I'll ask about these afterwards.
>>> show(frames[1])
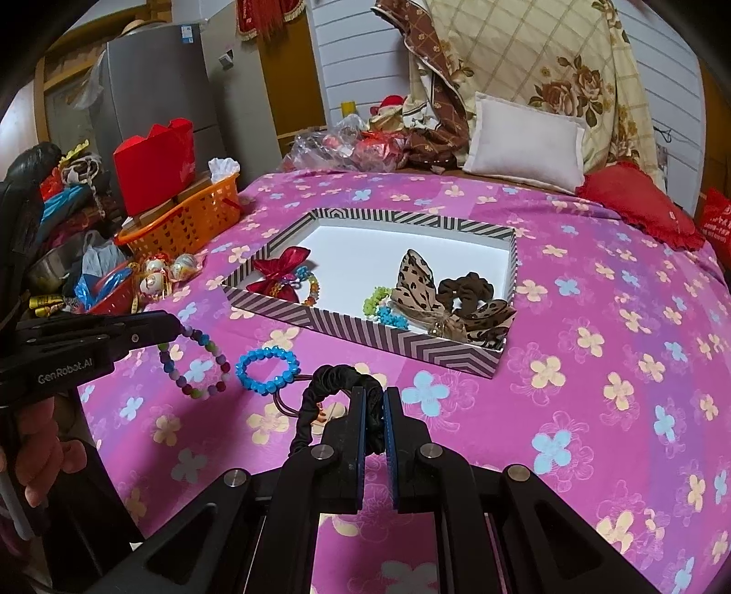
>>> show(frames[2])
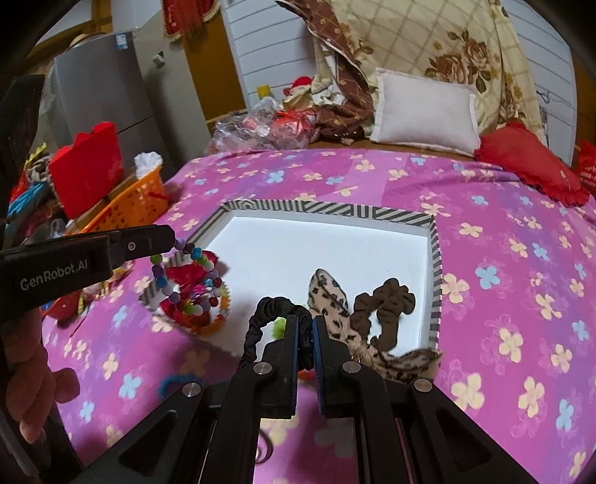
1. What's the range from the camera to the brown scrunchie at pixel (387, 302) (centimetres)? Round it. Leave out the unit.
19
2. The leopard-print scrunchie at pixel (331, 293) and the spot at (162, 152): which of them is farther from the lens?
spot at (162, 152)
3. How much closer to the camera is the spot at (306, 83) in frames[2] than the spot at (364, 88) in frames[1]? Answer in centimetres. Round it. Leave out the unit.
12
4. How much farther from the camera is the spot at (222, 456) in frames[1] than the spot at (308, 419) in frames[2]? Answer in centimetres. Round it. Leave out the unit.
4
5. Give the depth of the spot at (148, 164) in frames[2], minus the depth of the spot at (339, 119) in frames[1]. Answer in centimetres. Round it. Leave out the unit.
-61
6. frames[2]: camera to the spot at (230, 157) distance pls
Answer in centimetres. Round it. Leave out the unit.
72
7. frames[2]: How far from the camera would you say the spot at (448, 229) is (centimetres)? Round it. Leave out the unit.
28
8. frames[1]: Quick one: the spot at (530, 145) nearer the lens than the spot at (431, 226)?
No.
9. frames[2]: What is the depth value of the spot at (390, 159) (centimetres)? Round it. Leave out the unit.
47
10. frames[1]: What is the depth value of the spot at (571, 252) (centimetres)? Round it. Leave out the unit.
34
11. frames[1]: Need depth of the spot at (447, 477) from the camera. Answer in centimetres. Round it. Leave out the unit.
6
